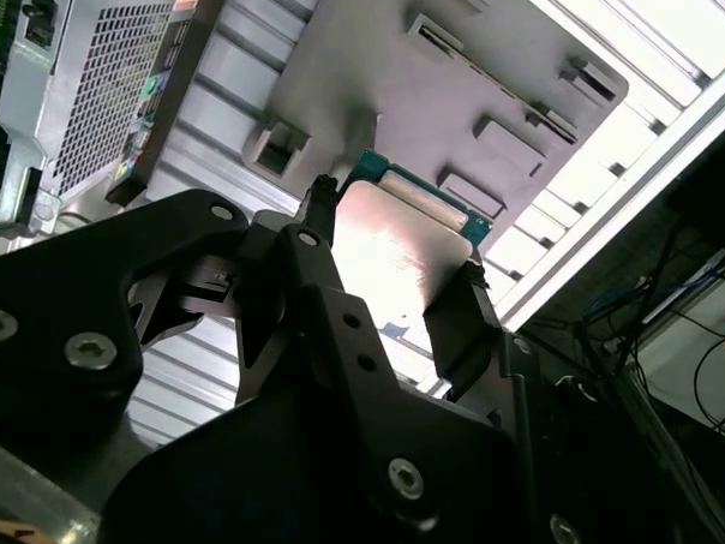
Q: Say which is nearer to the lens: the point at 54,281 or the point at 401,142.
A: the point at 54,281
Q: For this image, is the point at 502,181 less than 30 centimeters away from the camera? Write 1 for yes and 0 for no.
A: 0
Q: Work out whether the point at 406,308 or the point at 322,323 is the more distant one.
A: the point at 406,308
